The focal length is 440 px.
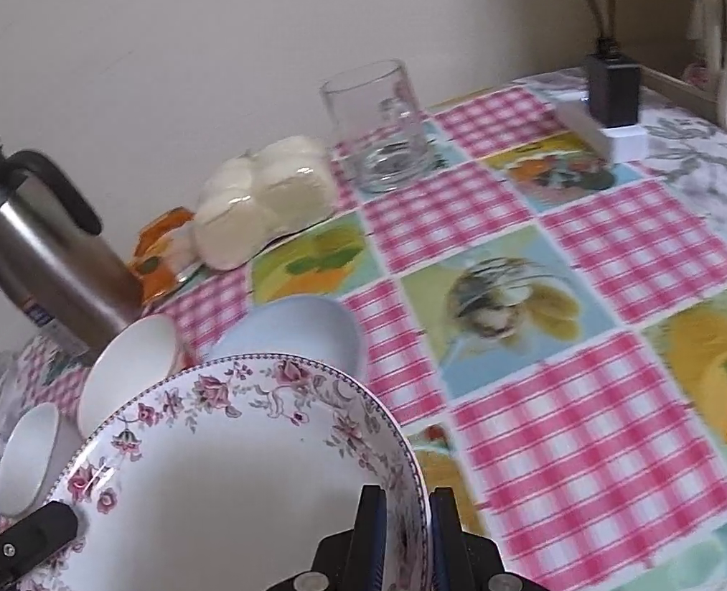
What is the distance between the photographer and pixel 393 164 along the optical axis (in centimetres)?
41.7

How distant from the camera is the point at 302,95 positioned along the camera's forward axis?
54.1cm

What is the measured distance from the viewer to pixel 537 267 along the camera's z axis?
296 millimetres

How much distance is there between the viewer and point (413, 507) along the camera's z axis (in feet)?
0.37

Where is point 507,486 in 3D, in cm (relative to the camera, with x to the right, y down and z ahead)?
(7.3, 9.6, 20.2)

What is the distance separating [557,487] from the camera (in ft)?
0.62

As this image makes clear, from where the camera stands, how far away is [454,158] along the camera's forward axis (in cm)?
44.0

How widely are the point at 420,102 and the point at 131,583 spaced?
61.3cm

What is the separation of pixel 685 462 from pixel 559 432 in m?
0.07

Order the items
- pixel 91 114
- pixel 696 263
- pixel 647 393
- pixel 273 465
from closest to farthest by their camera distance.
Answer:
pixel 273 465
pixel 647 393
pixel 696 263
pixel 91 114

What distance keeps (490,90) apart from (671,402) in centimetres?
45.8

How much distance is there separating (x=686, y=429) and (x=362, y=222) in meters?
0.31

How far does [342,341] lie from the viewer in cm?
26.5

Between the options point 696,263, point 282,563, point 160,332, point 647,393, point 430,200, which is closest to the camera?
point 282,563

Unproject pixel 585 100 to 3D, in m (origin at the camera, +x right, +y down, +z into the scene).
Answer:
(0.221, -0.216, 0.389)

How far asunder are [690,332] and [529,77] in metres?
0.46

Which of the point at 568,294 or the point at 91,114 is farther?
the point at 91,114

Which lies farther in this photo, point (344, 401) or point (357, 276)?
point (357, 276)

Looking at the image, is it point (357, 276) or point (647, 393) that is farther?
point (357, 276)

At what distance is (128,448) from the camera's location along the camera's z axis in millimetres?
180

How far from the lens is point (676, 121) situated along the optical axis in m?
0.38

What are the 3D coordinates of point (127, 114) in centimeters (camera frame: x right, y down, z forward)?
(-30.9, -25.2, 49.0)

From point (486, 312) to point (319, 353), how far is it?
0.372 feet
